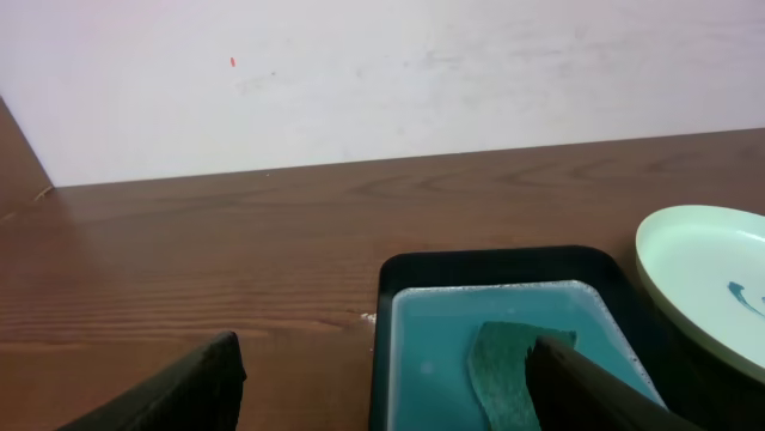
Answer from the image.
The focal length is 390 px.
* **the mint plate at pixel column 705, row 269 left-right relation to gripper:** Right.
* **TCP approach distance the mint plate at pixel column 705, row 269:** 19 cm.
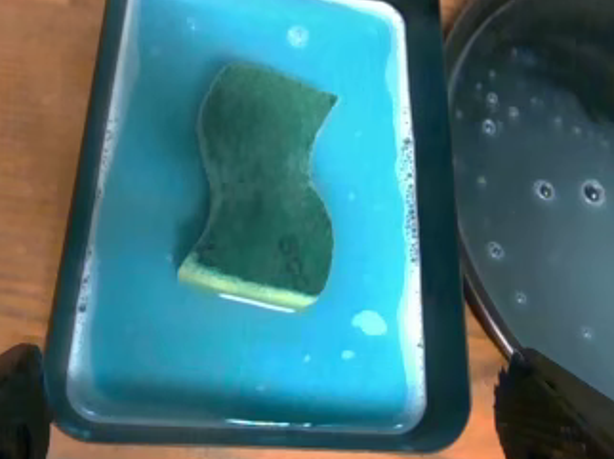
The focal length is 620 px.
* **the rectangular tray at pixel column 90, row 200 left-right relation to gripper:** Left.
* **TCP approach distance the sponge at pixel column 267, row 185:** 20 cm.
